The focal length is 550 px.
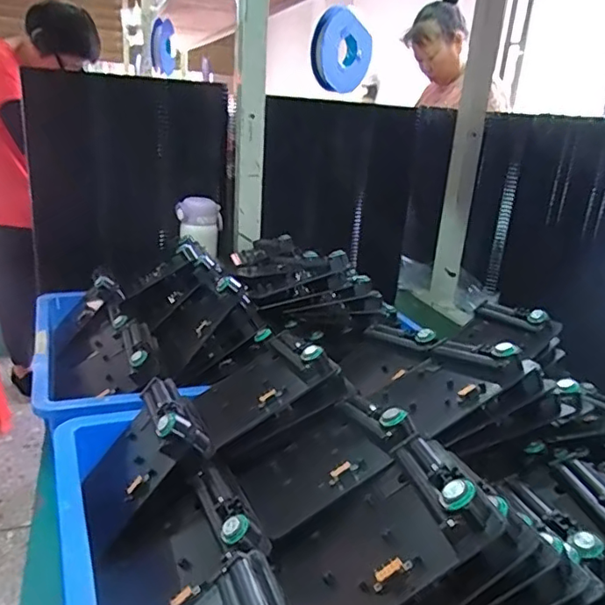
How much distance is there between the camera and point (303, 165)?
45.11 inches

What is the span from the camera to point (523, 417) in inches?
18.56

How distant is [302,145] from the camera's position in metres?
1.115

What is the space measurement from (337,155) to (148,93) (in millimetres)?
395

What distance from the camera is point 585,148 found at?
90.5cm

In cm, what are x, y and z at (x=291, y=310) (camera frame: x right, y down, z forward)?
(-1.3, 1.0, 67.5)

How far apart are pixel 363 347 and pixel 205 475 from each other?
27.4 cm

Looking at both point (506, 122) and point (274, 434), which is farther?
point (506, 122)

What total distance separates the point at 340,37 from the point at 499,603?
1462 mm

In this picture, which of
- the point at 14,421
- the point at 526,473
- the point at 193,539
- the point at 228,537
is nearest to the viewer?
the point at 228,537

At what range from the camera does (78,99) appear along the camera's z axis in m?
1.016

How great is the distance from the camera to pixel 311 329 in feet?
2.238

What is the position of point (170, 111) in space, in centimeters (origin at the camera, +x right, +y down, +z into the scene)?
(-25.3, -36.6, 106.2)

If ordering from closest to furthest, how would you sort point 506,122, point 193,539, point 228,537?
point 228,537, point 193,539, point 506,122

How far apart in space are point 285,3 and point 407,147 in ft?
3.491

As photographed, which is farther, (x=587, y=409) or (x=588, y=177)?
(x=588, y=177)

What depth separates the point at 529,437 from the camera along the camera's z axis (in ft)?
1.523

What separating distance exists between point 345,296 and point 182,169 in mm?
624

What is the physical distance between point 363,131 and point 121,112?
48.7cm

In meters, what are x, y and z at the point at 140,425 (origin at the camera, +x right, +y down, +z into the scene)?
(-0.151, 0.115, 0.516)

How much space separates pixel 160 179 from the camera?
3.890 feet

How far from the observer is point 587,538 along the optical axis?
1.175 feet

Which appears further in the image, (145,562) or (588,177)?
(588,177)
